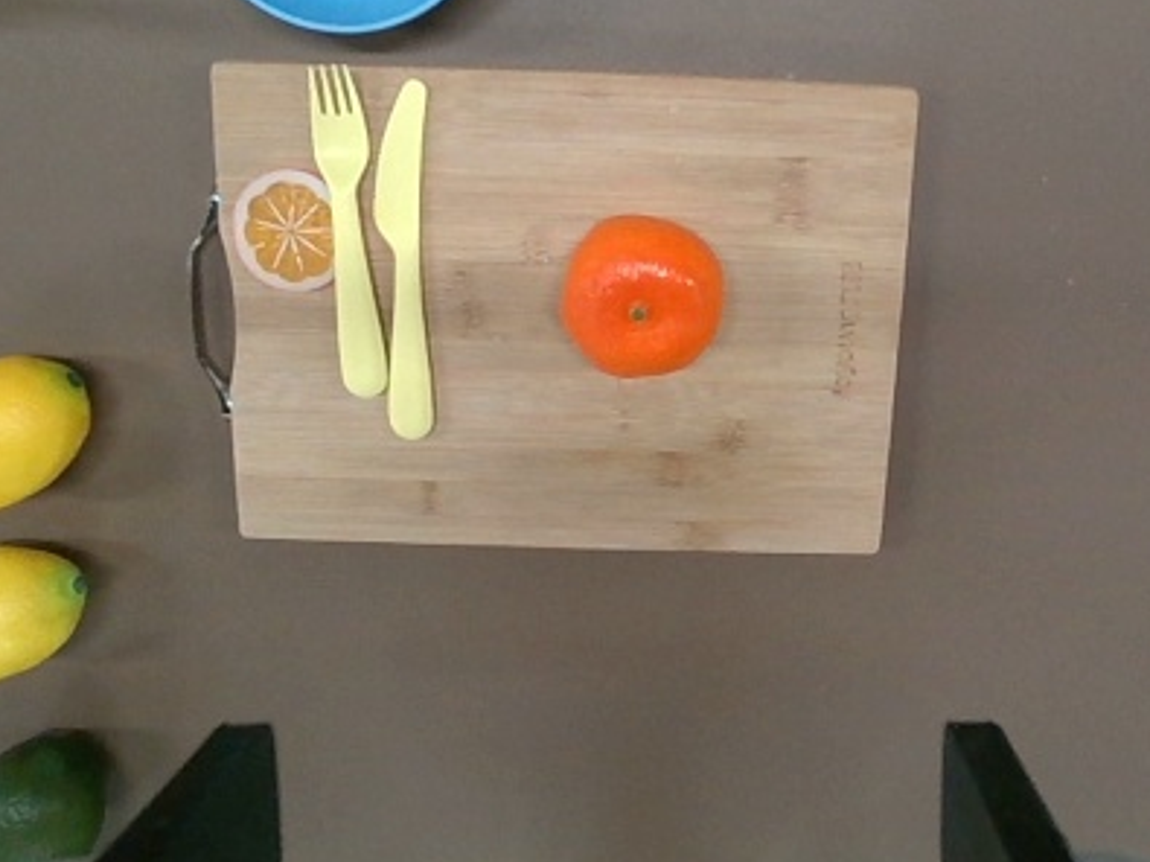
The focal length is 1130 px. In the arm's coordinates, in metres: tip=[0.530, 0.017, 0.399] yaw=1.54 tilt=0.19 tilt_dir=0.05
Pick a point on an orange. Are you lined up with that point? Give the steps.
Orange: at (647, 286)
Spot straight below the gripper: (647, 251)
Gap right in the picture ≈ -0.001 m
Gap up in the picture ≈ -0.014 m
Picture right, in the arm's axes = (cos(yaw), sin(yaw)) = (cos(1.54), sin(1.54)) = (0.031, 1.000)
Picture up, in the arm's axes = (-sin(yaw), cos(yaw)) = (-1.000, 0.031)
Move = gap right × picture right + gap up × picture up = -0.001 × (0.031, 1.000) + (-0.014) × (-1.000, 0.031) = (0.014, -0.001) m
Goal = tip + move = (0.530, 0.017) + (0.014, -0.001) = (0.544, 0.016) m
Distance to move = √(0.014² + (-0.001)²) = 0.014 m
Lined up (within 0.02 m)? 0.014 < 0.02, so yes
